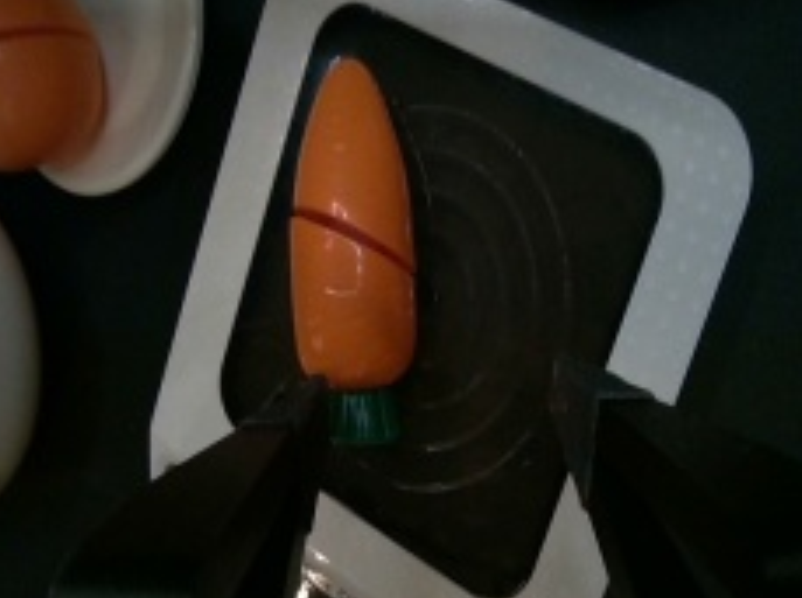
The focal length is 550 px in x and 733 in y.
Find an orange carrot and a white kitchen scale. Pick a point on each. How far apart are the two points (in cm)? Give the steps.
Orange carrot: pixel (351, 204), depth ≈ 16.4 cm
White kitchen scale: pixel (632, 302), depth ≈ 16.0 cm
Offset across the image ≈ 8.5 cm
Depth offset = 16.4 − 16.0 = 0.4 cm
Distance = √(offset across the image² + depth offset²) = √(8.5² + 0.4²) = 8.5 cm
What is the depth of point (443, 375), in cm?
17.9
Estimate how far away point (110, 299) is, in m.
0.240
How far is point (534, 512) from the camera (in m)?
0.172
